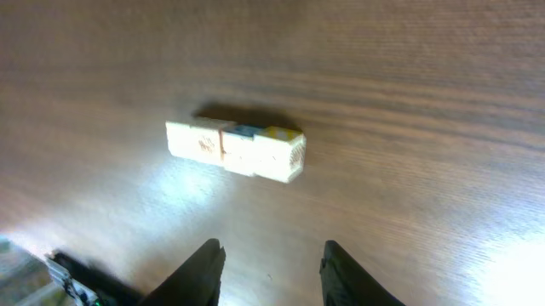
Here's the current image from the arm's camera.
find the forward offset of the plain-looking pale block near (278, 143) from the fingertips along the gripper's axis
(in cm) approx. 11.4 centimetres
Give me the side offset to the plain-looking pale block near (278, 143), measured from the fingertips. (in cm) right 0.6 centimetres
